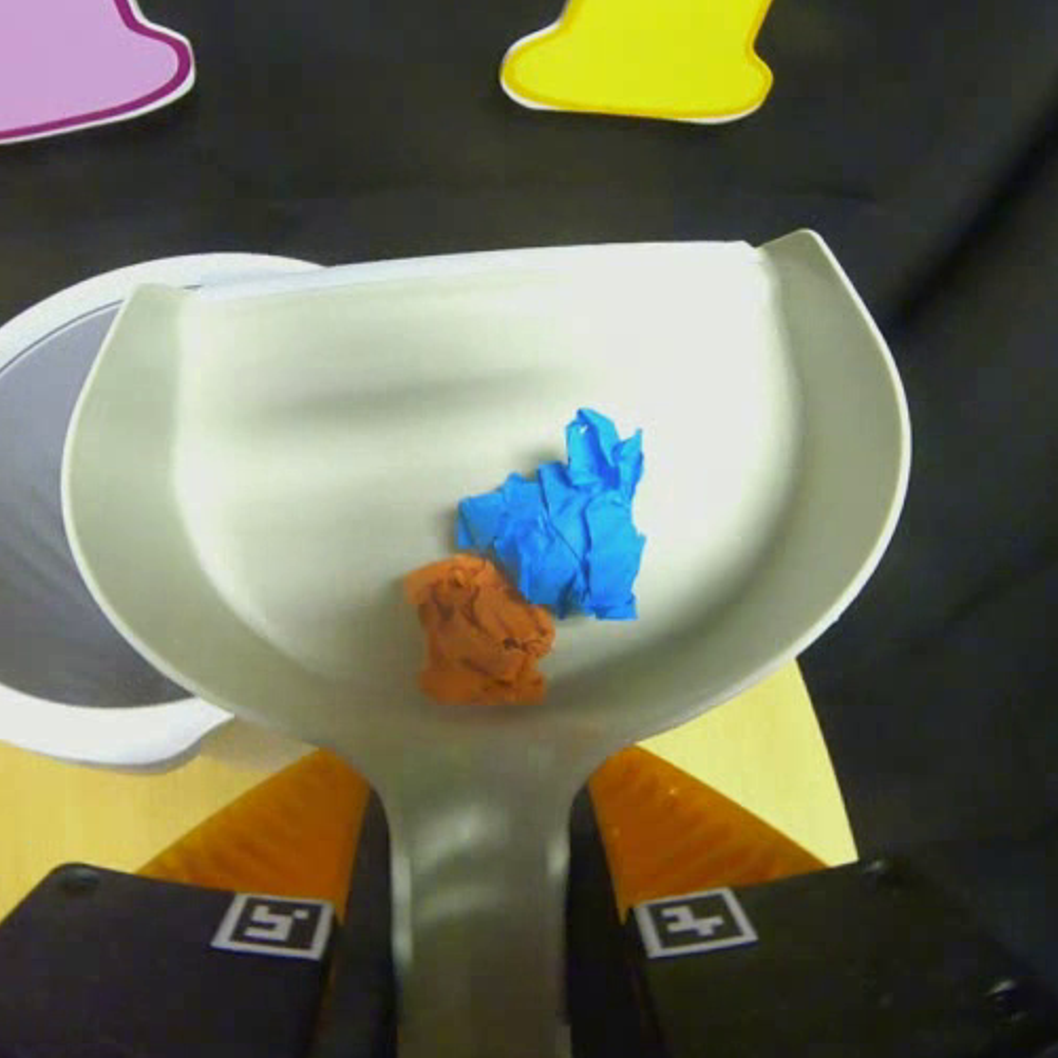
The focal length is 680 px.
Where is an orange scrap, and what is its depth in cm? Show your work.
Position in the image: (484, 626)
Opposite edges: (423, 629), (554, 629)
Size in the image = 554 − 423 = 131 px
Real size ≈ 2.9 cm
Depth = focal length × real size ÷ size in the image = 680 × 2.9 ÷ 131 = 15.1 cm
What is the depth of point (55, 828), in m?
0.31
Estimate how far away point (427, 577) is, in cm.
15.5
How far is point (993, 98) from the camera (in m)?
0.30
